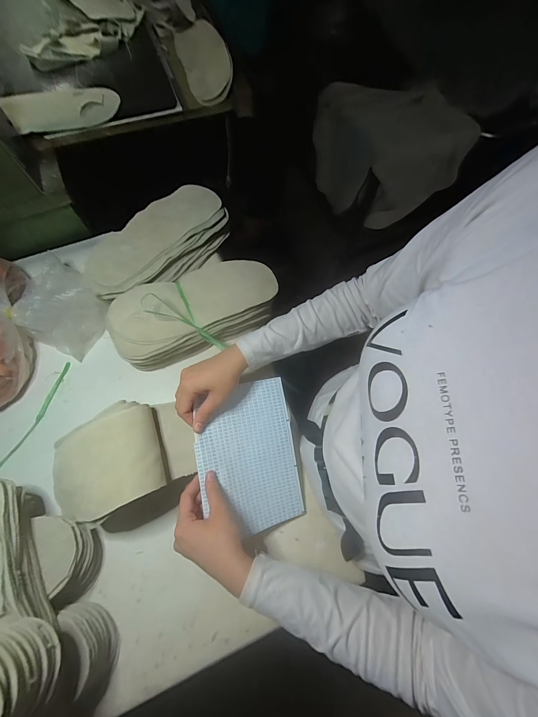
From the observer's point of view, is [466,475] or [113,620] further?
[113,620]

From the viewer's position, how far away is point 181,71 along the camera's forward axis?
2.210 ft

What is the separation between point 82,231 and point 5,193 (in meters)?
0.138

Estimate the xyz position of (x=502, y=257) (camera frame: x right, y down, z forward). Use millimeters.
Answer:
(148, -64, 187)

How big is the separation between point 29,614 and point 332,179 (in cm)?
143.9

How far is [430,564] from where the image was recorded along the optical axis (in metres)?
0.173

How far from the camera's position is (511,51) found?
0.896m

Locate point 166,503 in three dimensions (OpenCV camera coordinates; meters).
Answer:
(-0.155, 0.219, 0.446)

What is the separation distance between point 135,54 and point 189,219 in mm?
454

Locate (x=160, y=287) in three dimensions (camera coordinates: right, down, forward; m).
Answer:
(-0.179, -0.118, 0.487)

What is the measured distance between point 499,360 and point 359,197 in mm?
1153

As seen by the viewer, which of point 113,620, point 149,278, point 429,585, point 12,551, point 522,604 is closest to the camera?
point 522,604

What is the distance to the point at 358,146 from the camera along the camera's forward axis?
1.053 meters

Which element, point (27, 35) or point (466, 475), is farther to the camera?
point (27, 35)

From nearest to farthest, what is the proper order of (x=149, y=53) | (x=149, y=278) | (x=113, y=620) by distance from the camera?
(x=113, y=620)
(x=149, y=278)
(x=149, y=53)

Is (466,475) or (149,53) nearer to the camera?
(466,475)

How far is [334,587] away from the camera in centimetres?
32.2

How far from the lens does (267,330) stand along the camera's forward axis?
0.394 metres

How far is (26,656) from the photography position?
0.881 ft

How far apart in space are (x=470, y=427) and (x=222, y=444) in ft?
1.015

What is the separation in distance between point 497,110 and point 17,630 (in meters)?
1.586

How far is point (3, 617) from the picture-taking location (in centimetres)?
29.1

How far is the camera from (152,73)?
0.645 meters
